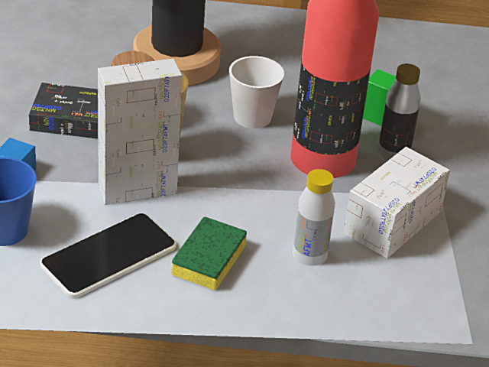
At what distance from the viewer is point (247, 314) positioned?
1.479 m

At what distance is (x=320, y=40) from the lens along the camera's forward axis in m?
1.554

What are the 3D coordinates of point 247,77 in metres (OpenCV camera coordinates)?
(0.005, -0.146, 1.764)

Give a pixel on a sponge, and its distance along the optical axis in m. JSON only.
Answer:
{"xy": [208, 253], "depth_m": 1.517}

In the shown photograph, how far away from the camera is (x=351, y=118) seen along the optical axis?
64.01 inches

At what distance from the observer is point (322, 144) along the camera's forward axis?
64.77 inches

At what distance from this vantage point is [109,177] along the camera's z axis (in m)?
1.581

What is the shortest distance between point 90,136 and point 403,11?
2.075m

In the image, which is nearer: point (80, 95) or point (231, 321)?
point (231, 321)

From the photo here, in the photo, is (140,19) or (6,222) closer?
(6,222)

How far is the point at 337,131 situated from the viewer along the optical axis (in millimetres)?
1630

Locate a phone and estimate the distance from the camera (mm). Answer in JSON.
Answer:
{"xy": [107, 254], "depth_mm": 1528}

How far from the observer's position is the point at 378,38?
1.947 metres

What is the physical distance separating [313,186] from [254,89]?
261 millimetres

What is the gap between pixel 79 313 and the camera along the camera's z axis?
1463mm

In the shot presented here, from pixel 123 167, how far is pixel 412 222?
362 mm

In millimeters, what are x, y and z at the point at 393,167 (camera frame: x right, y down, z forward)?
(186, -19, 1593)

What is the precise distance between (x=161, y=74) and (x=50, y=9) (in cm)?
49.5

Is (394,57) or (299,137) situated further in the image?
(394,57)
